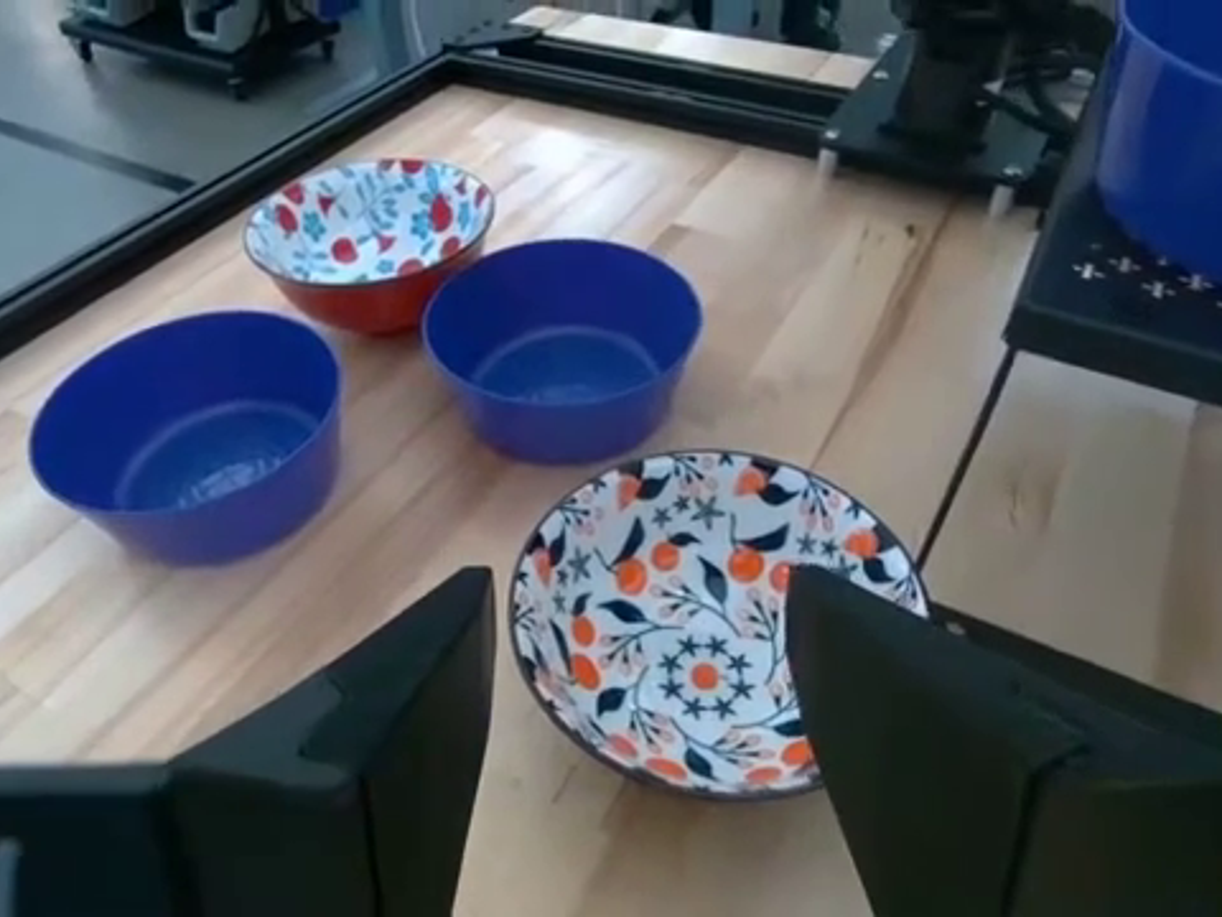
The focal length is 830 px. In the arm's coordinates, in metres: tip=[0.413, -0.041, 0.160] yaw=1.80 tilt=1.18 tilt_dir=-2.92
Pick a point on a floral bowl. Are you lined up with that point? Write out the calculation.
Floral bowl: pixel (698, 615)
Where the gripper would land if it went straight down: below the picture
Offset right in the picture ≈ 0.036 m
Offset up in the picture ≈ 0.110 m
Picture right, in the arm's axes = (cos(yaw), sin(yaw)) = (cos(1.80), sin(1.80)) = (-0.227, 0.974)
Picture up, in the arm's axes = (-sin(yaw), cos(yaw)) = (-0.974, -0.227)
Move = offset right × picture right + offset up × picture up = 0.036 × (-0.227, 0.974) + 0.110 × (-0.974, -0.227) = (-0.115, 0.010) m
Target = tip + move = (0.413, -0.041) + (-0.115, 0.010) = (0.298, -0.031) m
Length of the move = √((-0.115)² + 0.010²) = 0.115 m
Lined up (within 0.02 m)? 0.115 ≥ 0.02, so no
